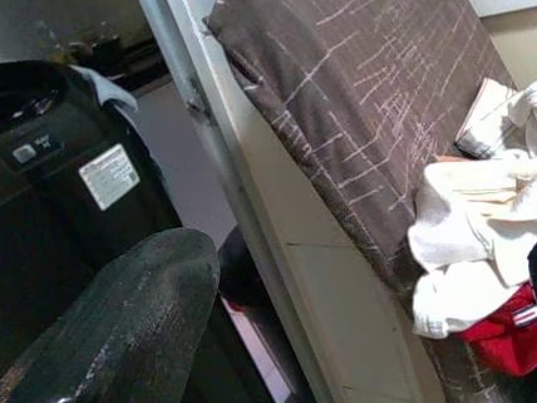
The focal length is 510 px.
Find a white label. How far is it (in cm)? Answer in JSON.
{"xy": [109, 173], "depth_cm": 54.3}
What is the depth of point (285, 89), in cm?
36.8
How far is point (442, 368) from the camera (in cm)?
44.1
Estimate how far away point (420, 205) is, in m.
0.378
